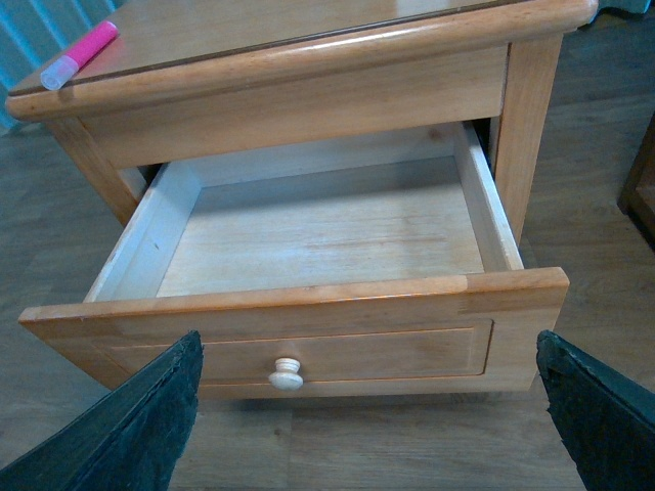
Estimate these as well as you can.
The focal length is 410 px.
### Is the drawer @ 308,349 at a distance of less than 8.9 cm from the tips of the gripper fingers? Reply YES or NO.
NO

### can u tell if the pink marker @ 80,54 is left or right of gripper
left

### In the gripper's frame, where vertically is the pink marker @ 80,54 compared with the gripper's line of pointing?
4 cm up

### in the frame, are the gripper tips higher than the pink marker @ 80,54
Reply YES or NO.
NO

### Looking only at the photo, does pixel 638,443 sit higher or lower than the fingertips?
lower

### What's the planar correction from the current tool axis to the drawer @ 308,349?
2 cm left; 14 cm down

